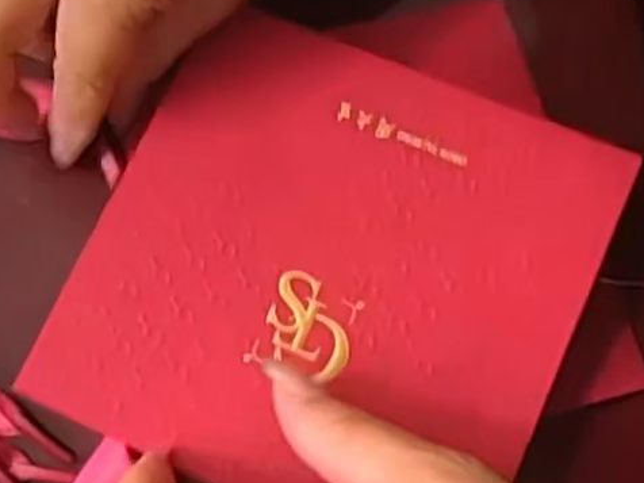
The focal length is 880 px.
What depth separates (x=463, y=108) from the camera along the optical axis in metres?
0.276

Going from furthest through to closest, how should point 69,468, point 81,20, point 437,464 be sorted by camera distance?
point 69,468 > point 81,20 > point 437,464

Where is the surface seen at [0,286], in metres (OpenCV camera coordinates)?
(-0.103, 0.014, 0.275)

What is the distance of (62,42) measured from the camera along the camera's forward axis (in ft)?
0.798

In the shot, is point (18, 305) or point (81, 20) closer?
point (81, 20)

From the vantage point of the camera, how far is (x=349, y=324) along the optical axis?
0.260 meters

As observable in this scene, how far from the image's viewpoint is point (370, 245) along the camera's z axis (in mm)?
266

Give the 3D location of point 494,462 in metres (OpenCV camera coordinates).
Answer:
(0.047, 0.061, 0.249)

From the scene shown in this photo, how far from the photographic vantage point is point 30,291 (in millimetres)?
276

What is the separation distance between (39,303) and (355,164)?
0.359 feet

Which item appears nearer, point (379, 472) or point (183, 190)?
point (379, 472)

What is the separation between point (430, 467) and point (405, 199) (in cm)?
9.4

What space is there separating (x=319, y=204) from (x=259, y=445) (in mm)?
74

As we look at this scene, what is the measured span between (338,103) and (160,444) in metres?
0.116

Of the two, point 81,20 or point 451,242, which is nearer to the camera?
point 81,20

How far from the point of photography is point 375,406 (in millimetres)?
253

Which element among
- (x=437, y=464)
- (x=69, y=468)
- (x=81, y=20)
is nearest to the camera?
(x=437, y=464)

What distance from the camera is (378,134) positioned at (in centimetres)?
27.4

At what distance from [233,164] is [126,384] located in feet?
0.243

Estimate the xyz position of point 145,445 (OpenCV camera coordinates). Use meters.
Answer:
(-0.050, 0.058, 0.247)

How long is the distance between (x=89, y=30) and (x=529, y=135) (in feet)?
0.437

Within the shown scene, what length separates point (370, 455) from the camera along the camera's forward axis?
0.690ft

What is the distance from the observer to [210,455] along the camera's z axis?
24.7 centimetres
